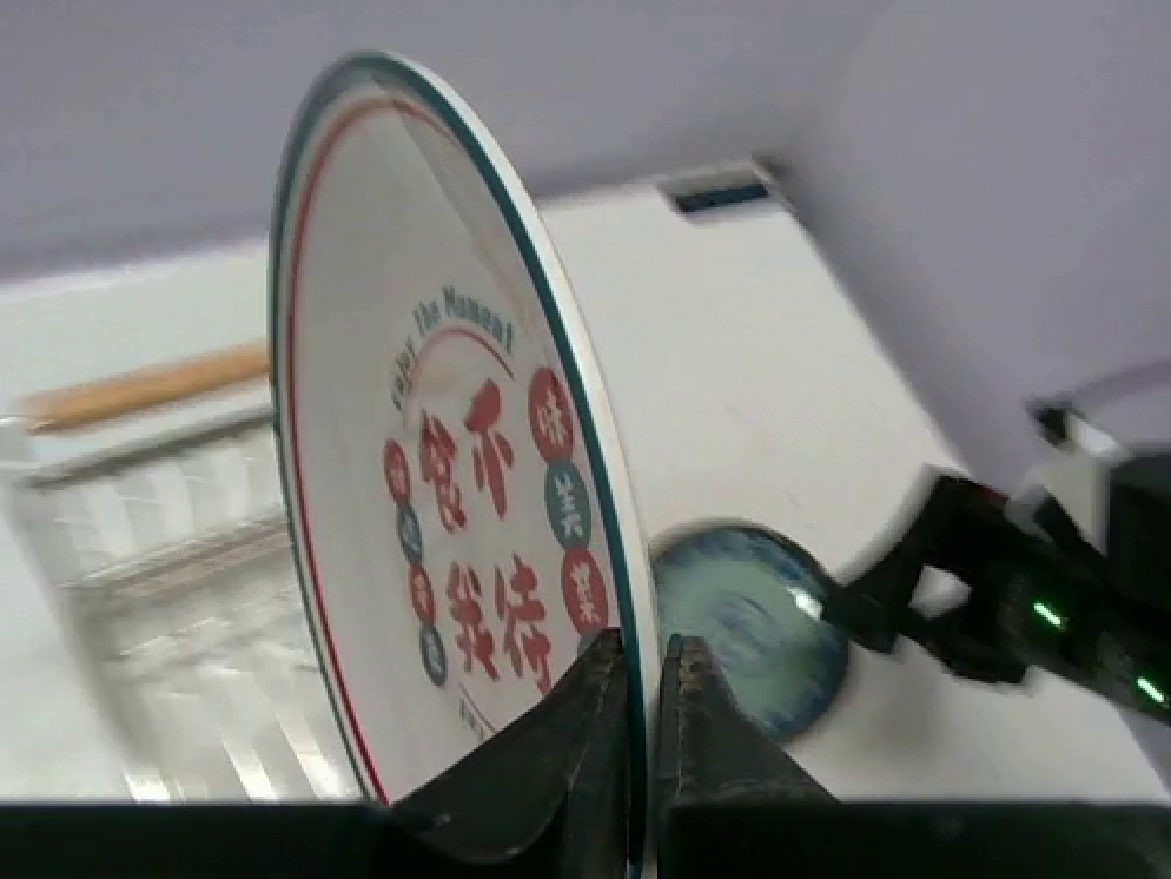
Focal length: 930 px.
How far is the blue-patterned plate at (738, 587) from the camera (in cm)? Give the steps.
Physical size ~ 14.7 cm
Edge pixels: (672, 538), (838, 692)
Size in pixels = sqrt((838 - 672)**2 + (692 - 538)**2) = 226 px
Distance = focal length * physical size / size in pixels = 930 * 14.7 / 226 = 60.5 cm
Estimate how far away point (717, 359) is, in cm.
70.9
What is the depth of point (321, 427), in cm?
23.9
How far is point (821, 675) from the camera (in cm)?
60.3
